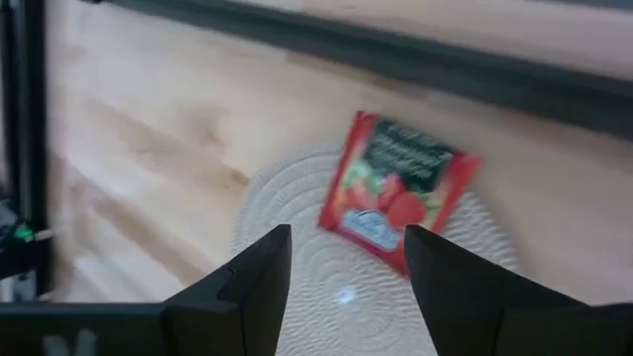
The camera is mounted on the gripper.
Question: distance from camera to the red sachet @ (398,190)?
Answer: 16.9 centimeters

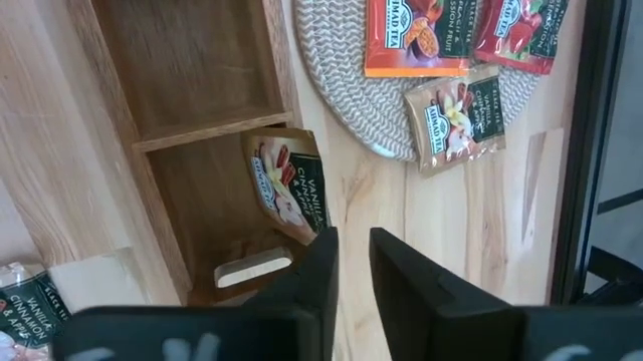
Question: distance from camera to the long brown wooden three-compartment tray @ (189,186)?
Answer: 19.0 centimeters

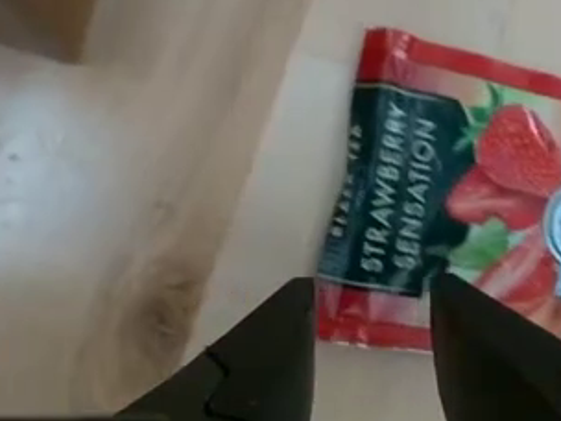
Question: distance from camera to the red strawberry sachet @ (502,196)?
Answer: 12.7 centimeters

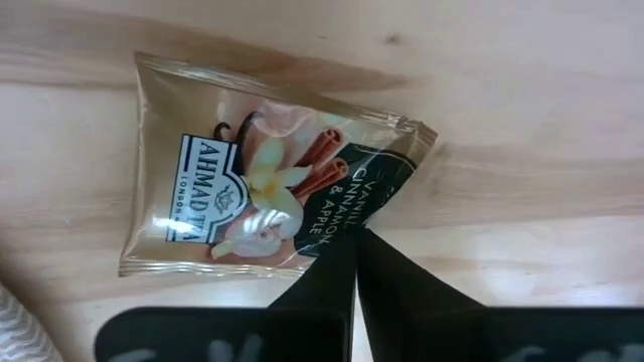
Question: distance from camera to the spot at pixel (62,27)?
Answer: 6.8 centimeters

